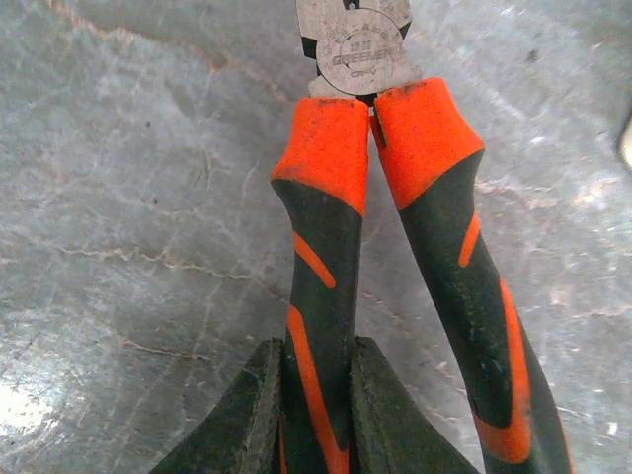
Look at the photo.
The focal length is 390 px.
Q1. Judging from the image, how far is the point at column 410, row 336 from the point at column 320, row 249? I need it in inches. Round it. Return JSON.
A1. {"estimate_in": 2}

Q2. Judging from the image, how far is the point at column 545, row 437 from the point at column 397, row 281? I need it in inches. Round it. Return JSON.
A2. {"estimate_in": 2}

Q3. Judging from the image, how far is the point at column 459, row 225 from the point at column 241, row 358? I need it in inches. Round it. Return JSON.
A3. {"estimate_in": 3}

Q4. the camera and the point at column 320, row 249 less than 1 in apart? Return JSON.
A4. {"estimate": false}

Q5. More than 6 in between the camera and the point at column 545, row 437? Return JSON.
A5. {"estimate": false}

